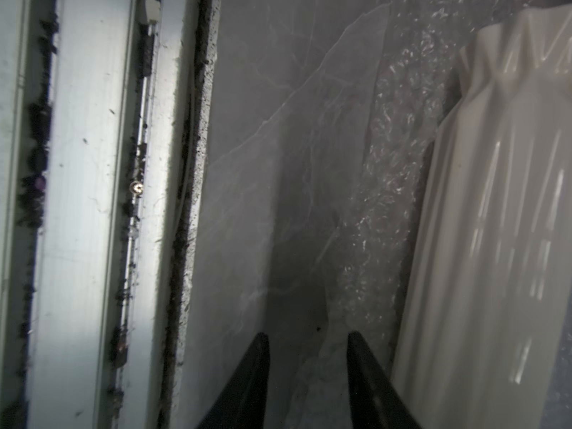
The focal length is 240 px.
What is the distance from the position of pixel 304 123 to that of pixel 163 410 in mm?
138

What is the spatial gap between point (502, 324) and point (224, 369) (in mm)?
119

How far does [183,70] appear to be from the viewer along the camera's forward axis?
4.01 inches

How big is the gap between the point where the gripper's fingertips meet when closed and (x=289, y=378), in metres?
0.041

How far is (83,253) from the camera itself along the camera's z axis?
0.098 meters

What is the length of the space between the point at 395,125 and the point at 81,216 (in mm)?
148

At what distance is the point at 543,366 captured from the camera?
0.086 m

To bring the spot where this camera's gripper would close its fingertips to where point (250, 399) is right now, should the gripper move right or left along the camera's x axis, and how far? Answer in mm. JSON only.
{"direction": "left", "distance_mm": 18}

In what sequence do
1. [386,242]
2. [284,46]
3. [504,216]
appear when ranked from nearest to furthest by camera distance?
[504,216], [284,46], [386,242]

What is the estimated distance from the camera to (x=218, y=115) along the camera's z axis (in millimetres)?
107

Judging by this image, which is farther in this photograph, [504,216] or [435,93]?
[435,93]

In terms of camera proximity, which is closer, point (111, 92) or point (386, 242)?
point (111, 92)

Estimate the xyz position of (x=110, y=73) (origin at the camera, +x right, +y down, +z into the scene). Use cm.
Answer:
(-6.7, -5.1, 9.6)

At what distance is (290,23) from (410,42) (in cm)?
6.7

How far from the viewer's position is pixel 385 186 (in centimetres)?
12.8

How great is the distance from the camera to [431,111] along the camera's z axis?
0.428ft

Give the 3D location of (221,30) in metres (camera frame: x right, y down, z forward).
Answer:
(-0.028, -0.075, 0.105)

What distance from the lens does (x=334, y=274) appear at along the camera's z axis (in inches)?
4.93

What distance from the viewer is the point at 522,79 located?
88mm

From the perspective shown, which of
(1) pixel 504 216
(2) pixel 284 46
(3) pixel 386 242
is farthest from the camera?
(3) pixel 386 242

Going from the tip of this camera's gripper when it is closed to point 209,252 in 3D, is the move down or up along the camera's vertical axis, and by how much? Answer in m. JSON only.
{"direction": "up", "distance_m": 0.033}

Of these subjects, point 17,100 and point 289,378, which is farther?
point 289,378

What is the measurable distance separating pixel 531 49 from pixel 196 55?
0.137 meters

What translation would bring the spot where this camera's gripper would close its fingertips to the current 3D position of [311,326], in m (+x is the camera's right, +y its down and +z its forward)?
(0.007, 0.006, 0.029)

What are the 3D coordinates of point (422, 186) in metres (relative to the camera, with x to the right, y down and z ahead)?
(0.079, -0.015, 0.133)

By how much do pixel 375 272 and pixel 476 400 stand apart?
61 mm

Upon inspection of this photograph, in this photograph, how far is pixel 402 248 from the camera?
13.3 cm
